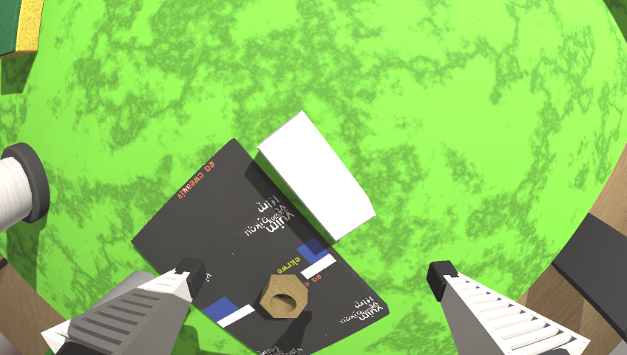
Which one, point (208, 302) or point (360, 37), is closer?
point (360, 37)

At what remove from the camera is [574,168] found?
7.72 inches

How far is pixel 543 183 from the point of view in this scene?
20.1cm

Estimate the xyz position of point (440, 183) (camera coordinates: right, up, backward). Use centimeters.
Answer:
(9.6, -0.5, -20.3)

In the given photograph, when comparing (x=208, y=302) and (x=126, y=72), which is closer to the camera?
(x=126, y=72)

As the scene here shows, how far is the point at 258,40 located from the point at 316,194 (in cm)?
10.9

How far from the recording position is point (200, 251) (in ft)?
0.688

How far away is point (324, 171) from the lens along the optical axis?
16.6 cm

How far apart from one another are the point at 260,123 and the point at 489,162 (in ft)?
0.583

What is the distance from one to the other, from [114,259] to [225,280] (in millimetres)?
129

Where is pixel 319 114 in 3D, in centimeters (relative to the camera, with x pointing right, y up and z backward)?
(0.4, 4.2, -18.9)

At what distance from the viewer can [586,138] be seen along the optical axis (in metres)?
0.187

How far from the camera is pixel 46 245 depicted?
23.4 cm

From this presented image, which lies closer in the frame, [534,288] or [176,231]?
[176,231]

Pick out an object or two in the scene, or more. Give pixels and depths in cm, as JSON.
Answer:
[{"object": "book", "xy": [253, 250], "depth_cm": 20.8}, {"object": "nut", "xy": [281, 304], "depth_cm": 21.5}, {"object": "sponge", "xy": [28, 34], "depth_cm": 14.6}, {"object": "block", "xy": [317, 176], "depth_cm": 16.7}]

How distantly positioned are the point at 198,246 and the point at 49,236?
0.222 meters

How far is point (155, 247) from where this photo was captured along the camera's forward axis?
0.210 meters

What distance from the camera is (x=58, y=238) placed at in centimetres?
22.9
